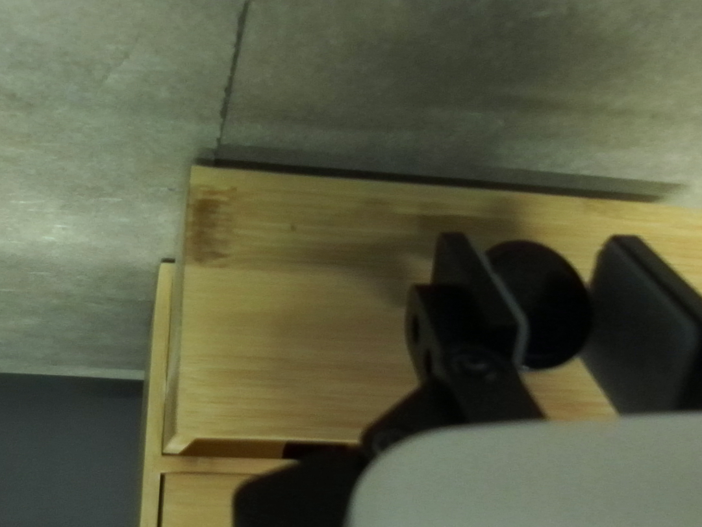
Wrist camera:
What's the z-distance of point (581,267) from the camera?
Around 204 millimetres

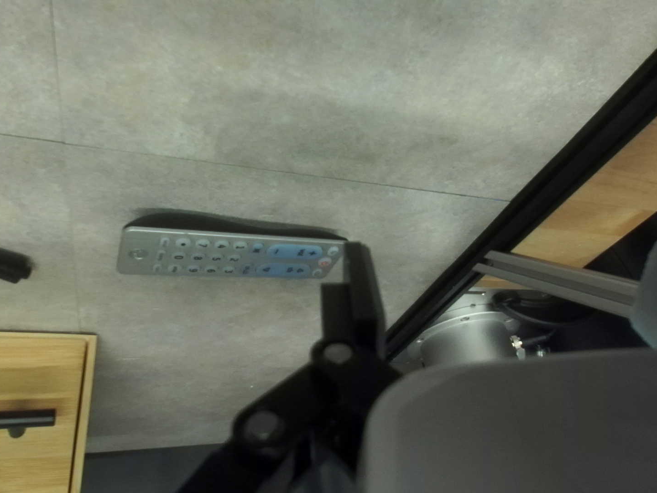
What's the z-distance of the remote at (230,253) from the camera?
Around 324 millimetres

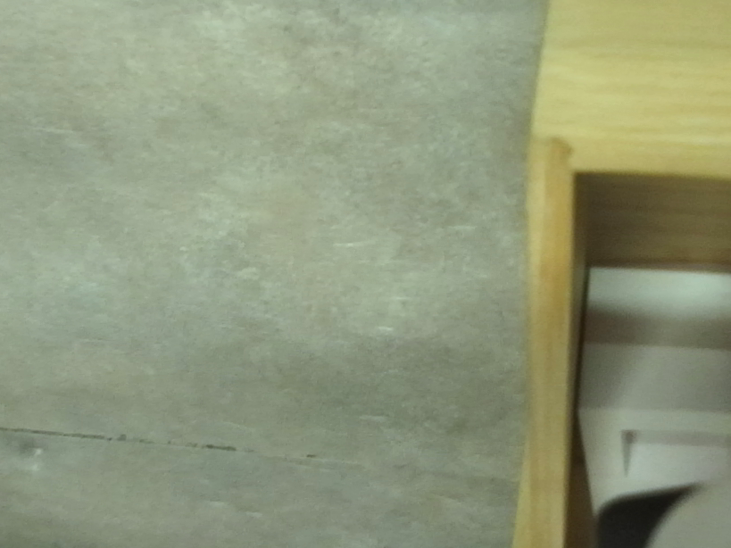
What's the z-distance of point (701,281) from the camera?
Around 207 millimetres

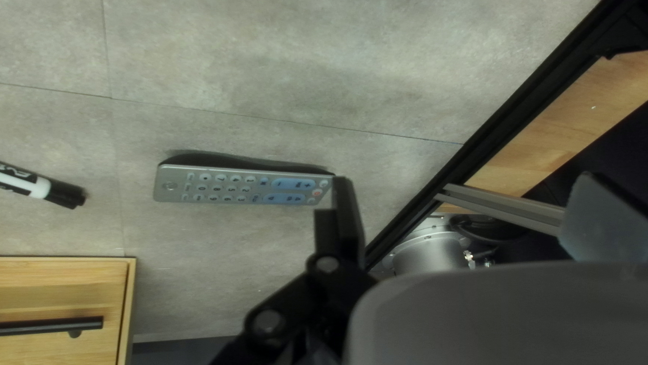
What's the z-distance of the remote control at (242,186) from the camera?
Around 325 millimetres

